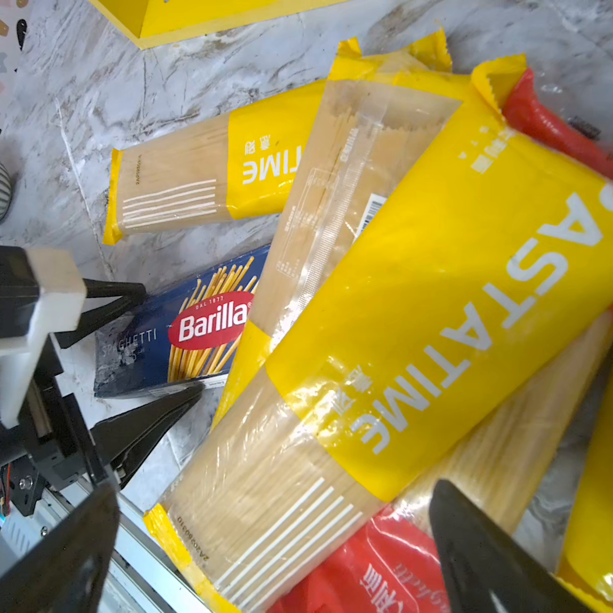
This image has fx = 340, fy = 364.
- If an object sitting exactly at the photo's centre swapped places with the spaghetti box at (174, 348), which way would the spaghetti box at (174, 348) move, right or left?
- right
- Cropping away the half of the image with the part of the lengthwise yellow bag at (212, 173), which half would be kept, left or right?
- right
